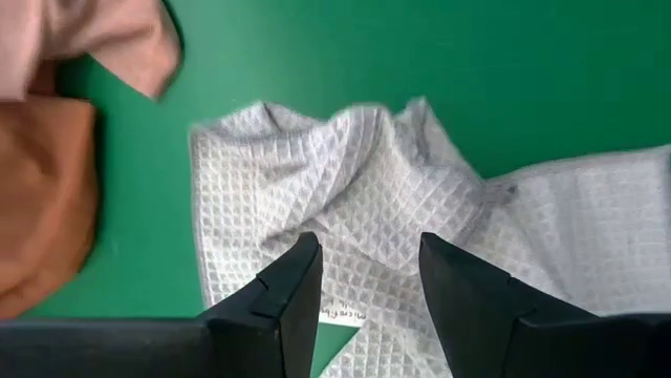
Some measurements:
The arm's lateral step to align the jaws with the white waffle-weave towel at 420,200 is 32 mm right.
